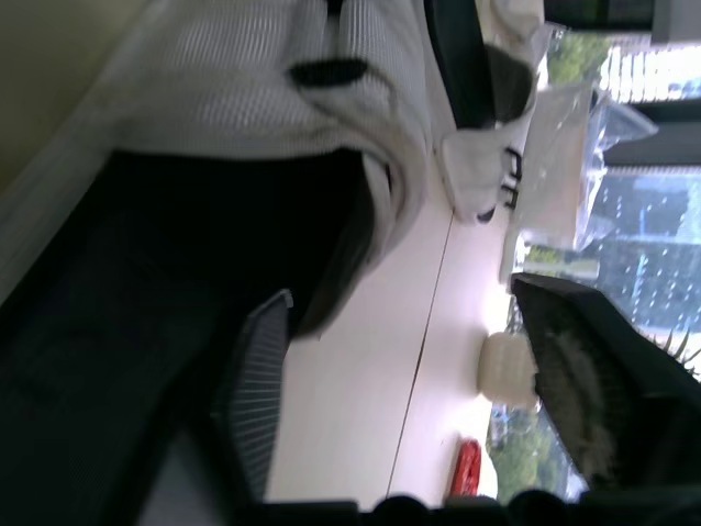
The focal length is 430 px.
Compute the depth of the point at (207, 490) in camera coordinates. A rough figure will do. 6 cm.
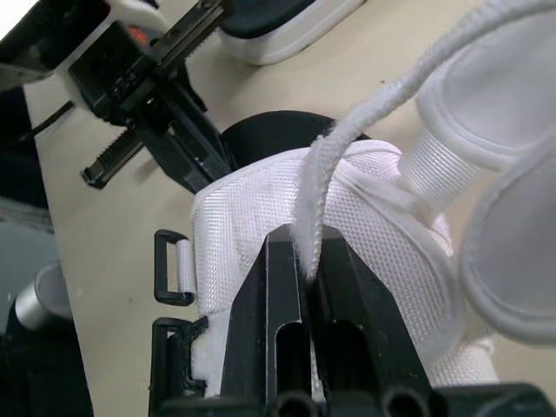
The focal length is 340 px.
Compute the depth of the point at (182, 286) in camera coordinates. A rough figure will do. 13 cm.
